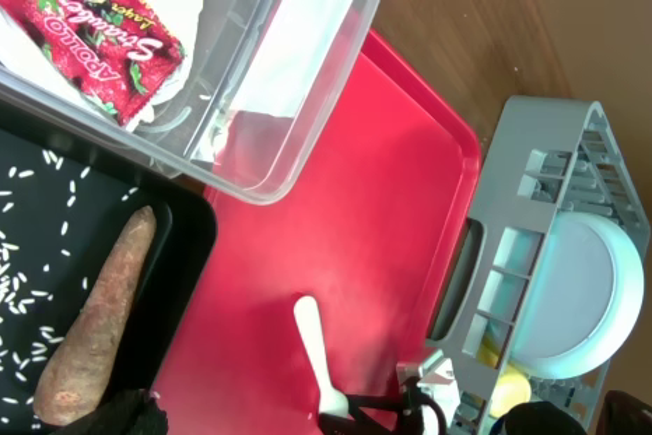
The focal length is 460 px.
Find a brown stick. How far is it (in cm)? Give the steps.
Pixel: (74, 379)
Endpoints: (53, 424), (152, 211)
Size in pixels = sqrt((152 - 53)^2 + (424 - 211)^2) = 235 px
True size: about 12.4 cm
Depth = focal length * true size / size in pixels = 460 * 12.4 / 235 = 24.3 cm
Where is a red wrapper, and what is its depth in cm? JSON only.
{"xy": [105, 41], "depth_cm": 21.5}
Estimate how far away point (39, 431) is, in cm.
25.5
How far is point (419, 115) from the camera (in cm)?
43.5
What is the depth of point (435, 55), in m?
0.438
